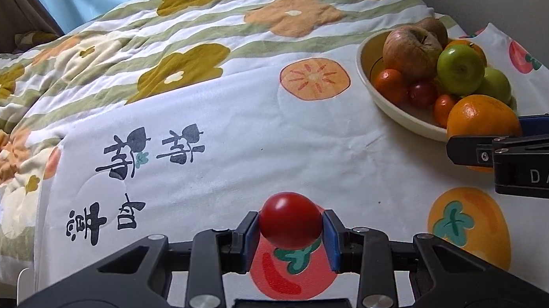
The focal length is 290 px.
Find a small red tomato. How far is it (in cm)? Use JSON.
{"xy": [290, 219], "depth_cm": 13.5}
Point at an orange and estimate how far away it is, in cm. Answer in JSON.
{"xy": [481, 117], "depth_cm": 15.6}
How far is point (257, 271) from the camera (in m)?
0.205
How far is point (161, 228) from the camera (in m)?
0.228
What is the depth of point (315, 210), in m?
0.142
